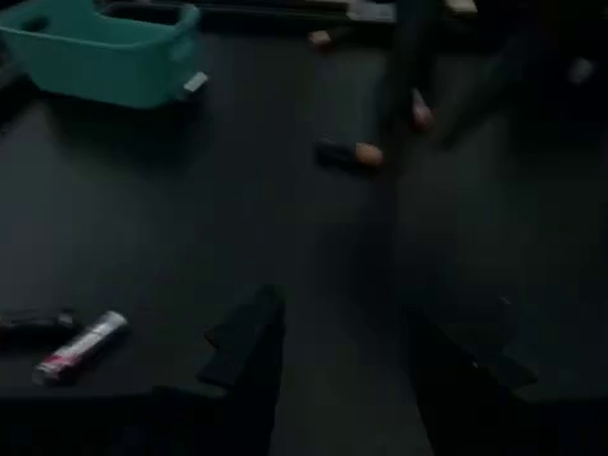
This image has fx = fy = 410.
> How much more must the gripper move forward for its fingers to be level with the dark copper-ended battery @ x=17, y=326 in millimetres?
I'd say 69 millimeters.
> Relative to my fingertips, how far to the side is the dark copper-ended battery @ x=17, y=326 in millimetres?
Around 143 millimeters left.
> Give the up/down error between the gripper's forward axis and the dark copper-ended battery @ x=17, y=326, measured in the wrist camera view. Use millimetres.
Target offset 52 millimeters down.
